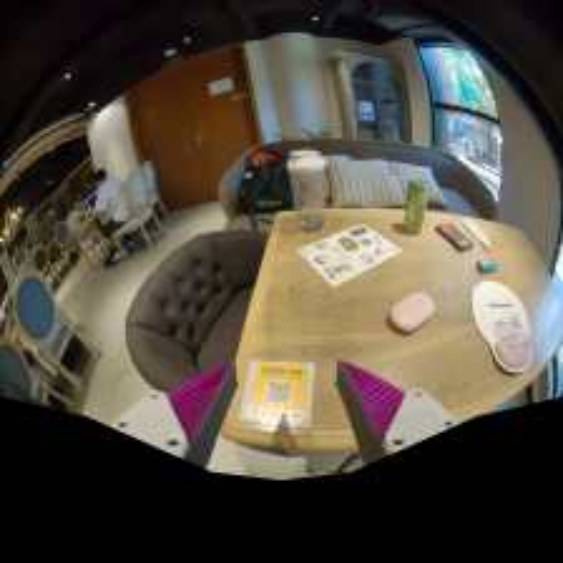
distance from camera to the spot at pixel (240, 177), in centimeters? Approximately 131.8 centimeters.
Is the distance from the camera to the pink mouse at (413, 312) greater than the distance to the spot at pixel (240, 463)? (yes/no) No.
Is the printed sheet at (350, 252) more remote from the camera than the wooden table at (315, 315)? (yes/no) Yes.
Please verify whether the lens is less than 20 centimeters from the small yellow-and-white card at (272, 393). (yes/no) No.
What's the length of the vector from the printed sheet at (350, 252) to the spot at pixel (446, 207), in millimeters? Approximately 1056 millimeters.
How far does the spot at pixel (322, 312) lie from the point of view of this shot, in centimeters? Approximately 38.4 centimeters.
